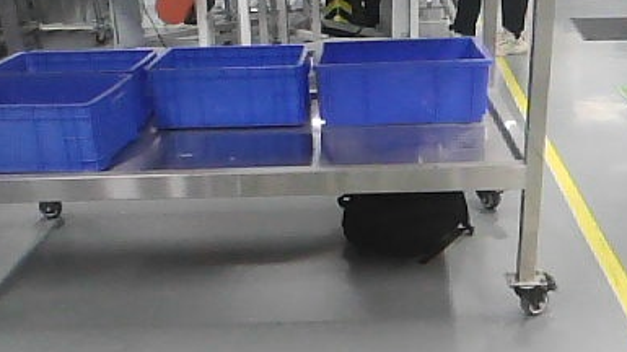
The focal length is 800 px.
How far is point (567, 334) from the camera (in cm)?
184.4
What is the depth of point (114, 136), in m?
1.872
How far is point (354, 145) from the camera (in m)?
1.909
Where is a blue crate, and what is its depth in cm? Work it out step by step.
Position in the image: (381, 80)
Opposite edges: (320, 83), (488, 80)
Size in pixels = √((488 − 320)² + (83 − 80)²) = 168 px
Actual size ≈ 42.2 cm
Depth = focal length × actual size ÷ size in pixels = 800 × 42.2 ÷ 168 = 201.0 cm
